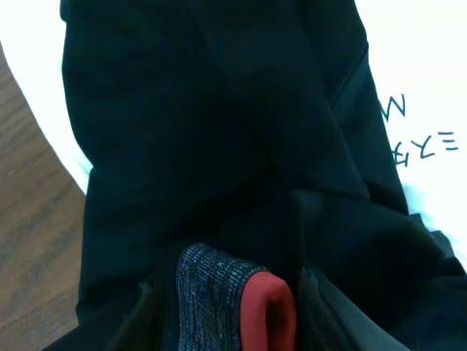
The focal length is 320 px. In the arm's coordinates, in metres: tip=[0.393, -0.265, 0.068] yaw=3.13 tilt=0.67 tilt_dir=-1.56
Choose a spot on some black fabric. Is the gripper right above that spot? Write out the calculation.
Black fabric: pixel (229, 130)
Spot straight below the gripper: (234, 274)
Offset right in the picture ~ -0.003 m
Offset up in the picture ~ 0.071 m
Picture right, in the arm's axes = (cos(yaw), sin(yaw)) = (cos(3.13), sin(3.13)) = (-1.000, 0.012)
Picture up, in the arm's axes = (-sin(yaw), cos(yaw)) = (-0.012, -1.000)
Move = offset right * picture right + offset up * picture up = -0.003 * (-1.000, 0.012) + 0.071 * (-0.012, -1.000) = (0.002, -0.071) m
New position = tip + move = (0.393, -0.265) + (0.002, -0.071) = (0.395, -0.336) m
Length of the move = sqrt(0.002**2 + (-0.071)**2) = 0.071 m
Lined up (within 0.02 m)? 0.071 >= 0.02, so no
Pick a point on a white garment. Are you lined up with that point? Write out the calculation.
White garment: pixel (458, 49)
Spot straight below the gripper: (234, 274)
Offset right in the picture ~ 0.134 m
Offset up in the picture ~ 0.130 m
Picture right, in the arm's axes = (cos(yaw), sin(yaw)) = (cos(3.13), sin(3.13)) = (-1.000, 0.012)
Picture up, in the arm's axes = (-sin(yaw), cos(yaw)) = (-0.012, -1.000)
Move = offset right * picture right + offset up * picture up = 0.134 * (-1.000, 0.012) + 0.130 * (-0.012, -1.000) = (-0.136, -0.128) m
New position = tip + move = (0.393, -0.265) + (-0.136, -0.128) = (0.257, -0.393) m
Length of the move = sqrt((-0.136)**2 + (-0.128)**2) = 0.187 m
Lined up (within 0.02 m)? 0.187 >= 0.02, so no
